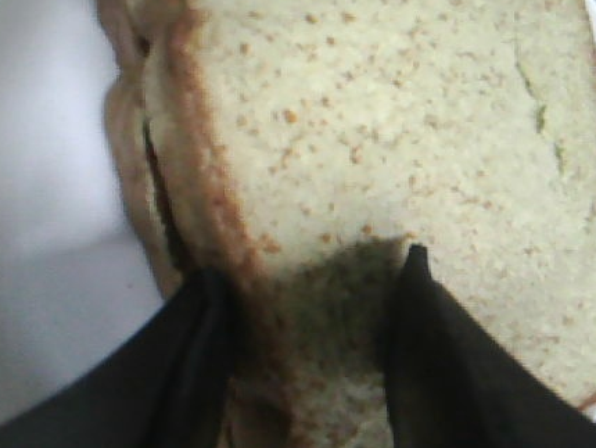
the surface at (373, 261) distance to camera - 125 mm
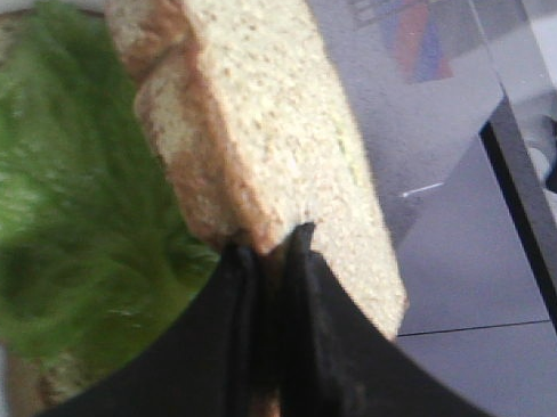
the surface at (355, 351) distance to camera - 81 mm
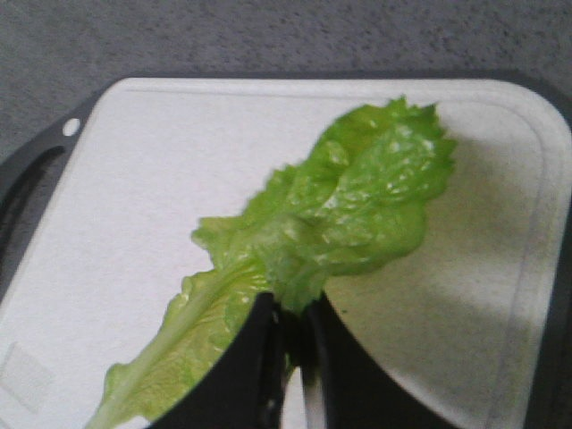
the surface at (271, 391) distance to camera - 73 mm
